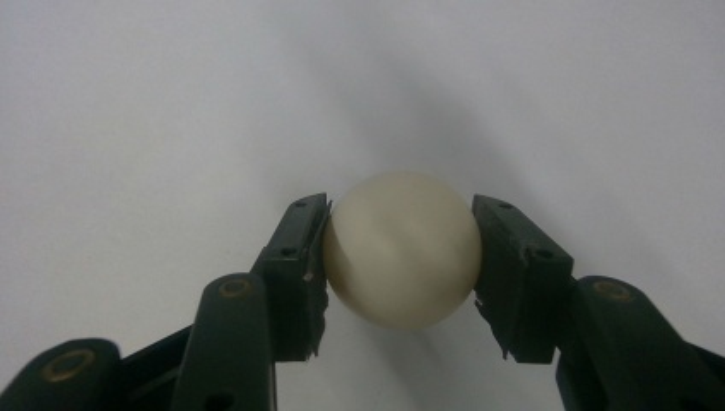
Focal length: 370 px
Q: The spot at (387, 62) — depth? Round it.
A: Around 7 inches.
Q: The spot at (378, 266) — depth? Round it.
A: Around 3 inches.
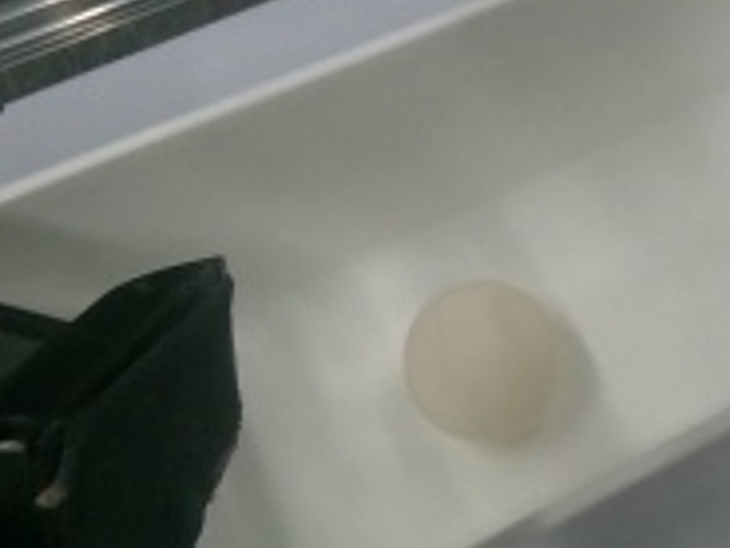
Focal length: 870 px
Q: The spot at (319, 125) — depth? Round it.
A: Around 7 inches.
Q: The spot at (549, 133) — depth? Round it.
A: Around 9 inches.
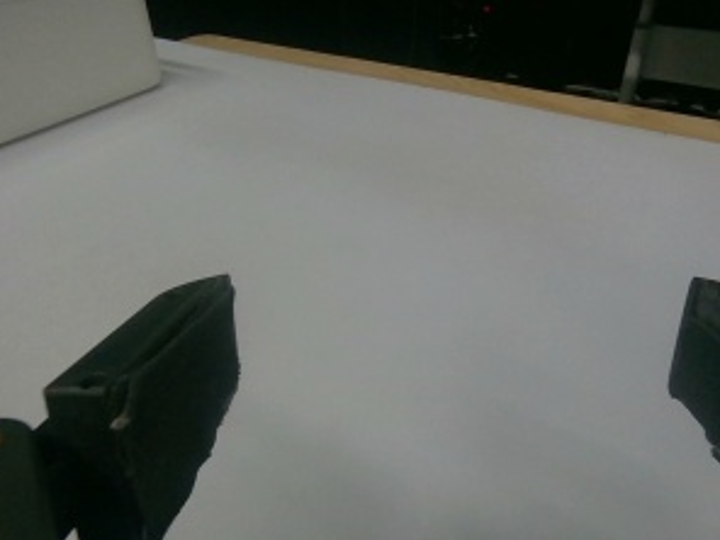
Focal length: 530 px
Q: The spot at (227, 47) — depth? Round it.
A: Around 25 inches.
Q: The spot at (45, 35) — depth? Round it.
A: Around 16 inches.
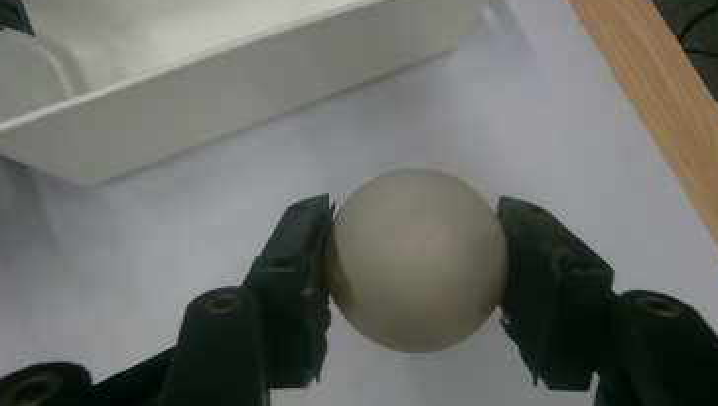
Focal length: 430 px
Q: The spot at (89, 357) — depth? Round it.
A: Around 9 inches.
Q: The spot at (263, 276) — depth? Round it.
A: Around 3 inches.
